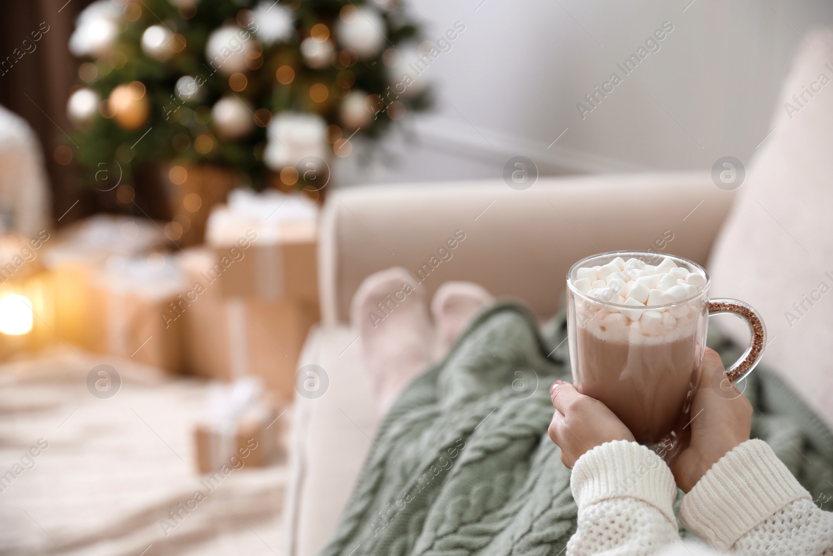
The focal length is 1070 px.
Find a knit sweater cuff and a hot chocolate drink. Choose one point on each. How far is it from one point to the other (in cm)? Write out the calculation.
Knit sweater cuff: at (623, 477), depth ≈ 70.2 cm
Hot chocolate drink: at (647, 339), depth ≈ 72.1 cm
Offset in the image plane ≈ 9.1 cm
Depth offset = 72.1 - 70.2 = 1.9 cm
Straight-line distance = sqrt(offset in the image plane^2 + depth offset^2) = sqrt(9.1^2 + 1.9^2) = 9.3 cm
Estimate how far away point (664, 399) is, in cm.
74.8
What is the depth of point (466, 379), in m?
0.907
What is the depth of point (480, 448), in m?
0.826
